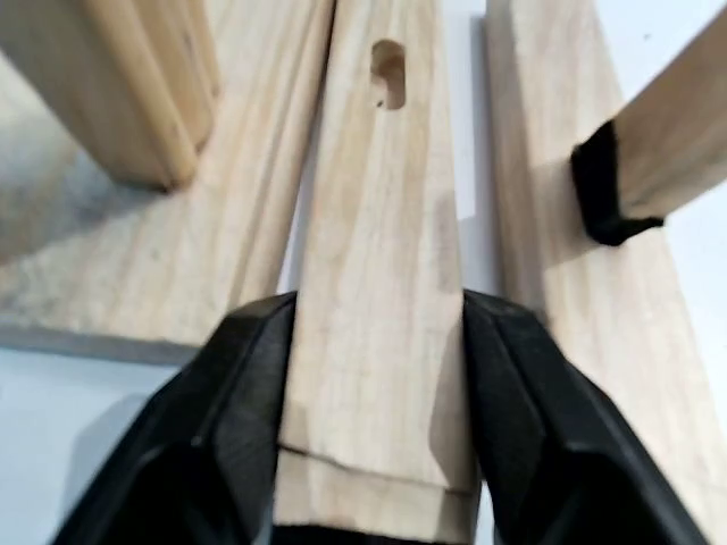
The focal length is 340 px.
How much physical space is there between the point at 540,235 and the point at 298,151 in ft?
0.28

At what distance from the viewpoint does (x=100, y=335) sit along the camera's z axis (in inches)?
3.23

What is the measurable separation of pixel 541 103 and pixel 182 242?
0.12 m

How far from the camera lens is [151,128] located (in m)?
0.08

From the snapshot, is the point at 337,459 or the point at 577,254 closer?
the point at 337,459

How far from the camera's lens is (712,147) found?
0.07m

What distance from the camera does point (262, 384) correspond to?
0.231 ft

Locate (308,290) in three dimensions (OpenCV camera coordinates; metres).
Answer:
(-0.015, 0.000, 0.088)

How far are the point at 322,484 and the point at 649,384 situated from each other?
80 mm

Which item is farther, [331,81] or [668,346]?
[331,81]

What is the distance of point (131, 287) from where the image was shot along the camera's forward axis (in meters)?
0.09

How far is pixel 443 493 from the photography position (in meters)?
0.07

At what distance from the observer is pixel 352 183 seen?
0.10m

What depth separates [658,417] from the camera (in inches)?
3.14

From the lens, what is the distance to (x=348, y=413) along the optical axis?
0.251 feet

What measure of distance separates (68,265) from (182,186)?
0.03 metres

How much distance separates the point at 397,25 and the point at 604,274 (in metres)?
0.11

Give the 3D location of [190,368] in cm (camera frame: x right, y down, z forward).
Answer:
(-3.2, 1.4, 6.3)

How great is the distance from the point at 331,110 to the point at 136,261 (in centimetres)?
7.3

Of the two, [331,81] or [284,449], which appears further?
[331,81]

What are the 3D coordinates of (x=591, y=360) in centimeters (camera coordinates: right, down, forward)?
(5.5, 1.7, 8.5)
